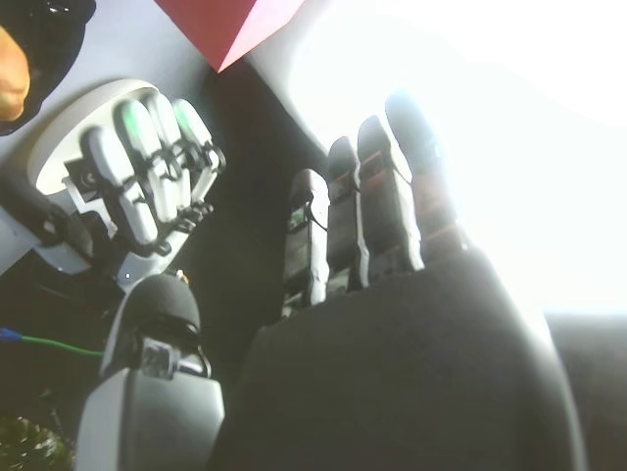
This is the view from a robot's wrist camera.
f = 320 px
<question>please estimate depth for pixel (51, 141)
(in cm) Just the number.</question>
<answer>33.9</answer>
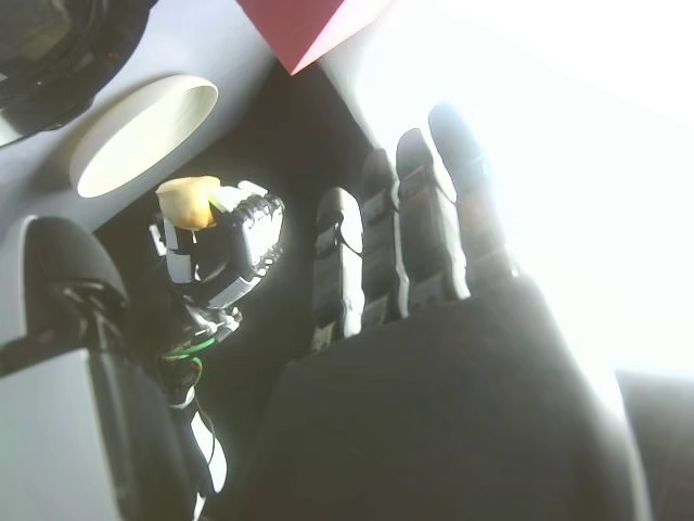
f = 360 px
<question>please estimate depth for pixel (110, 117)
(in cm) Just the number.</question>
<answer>33.6</answer>
